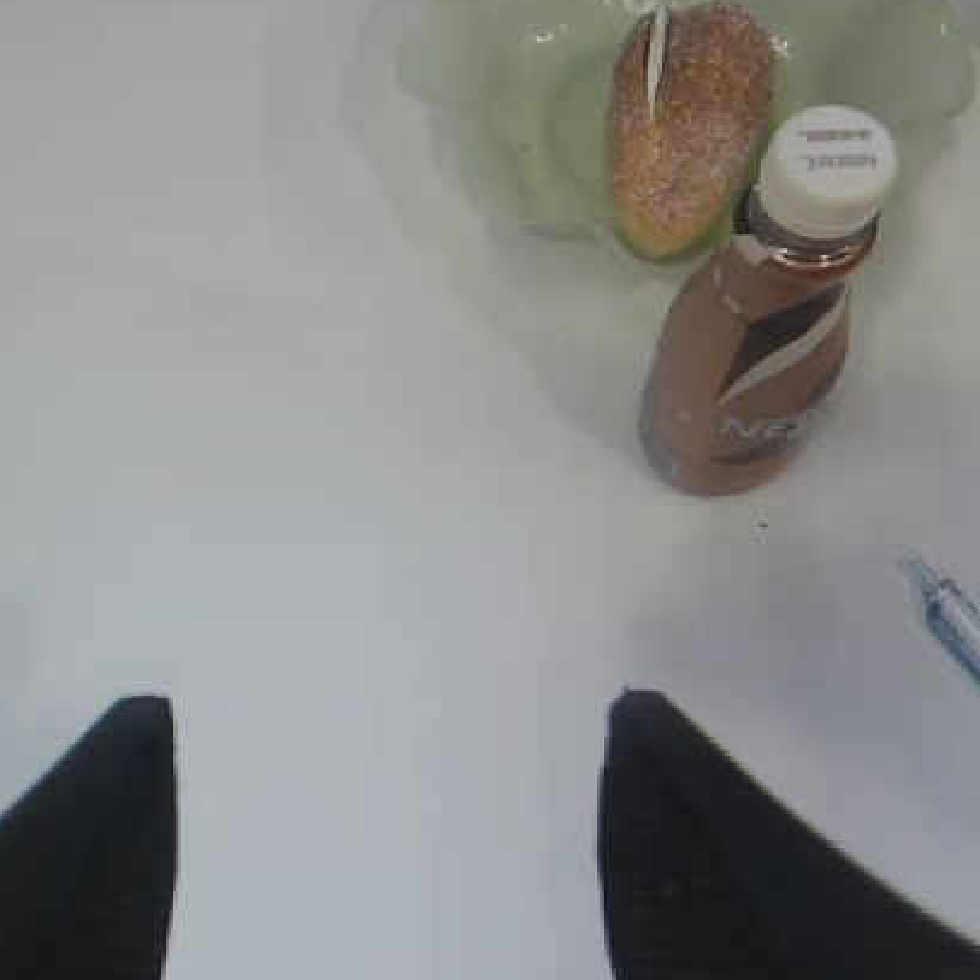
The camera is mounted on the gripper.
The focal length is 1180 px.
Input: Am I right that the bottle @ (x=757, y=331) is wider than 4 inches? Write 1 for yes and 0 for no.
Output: 0
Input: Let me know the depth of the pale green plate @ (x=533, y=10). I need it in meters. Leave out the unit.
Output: 0.523
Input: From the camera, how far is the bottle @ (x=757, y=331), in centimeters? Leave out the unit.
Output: 34.6
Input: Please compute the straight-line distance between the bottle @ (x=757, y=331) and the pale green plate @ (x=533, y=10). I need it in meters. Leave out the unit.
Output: 0.242
